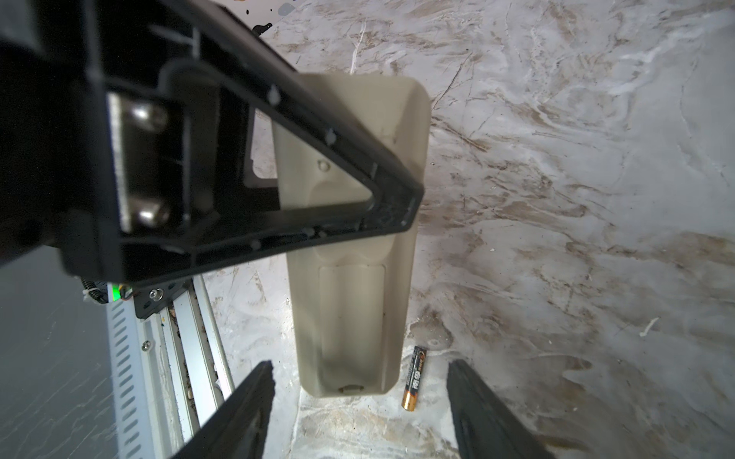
- What's the camera's distance to the battery at pixel (x=414, y=377)?
- Around 0.203 m.
- What's the camera's distance to the point at (x=268, y=51)?
- Around 0.062 m.
- What's the camera's distance to the tilted remote at pixel (x=349, y=318)?
- Around 0.099 m.
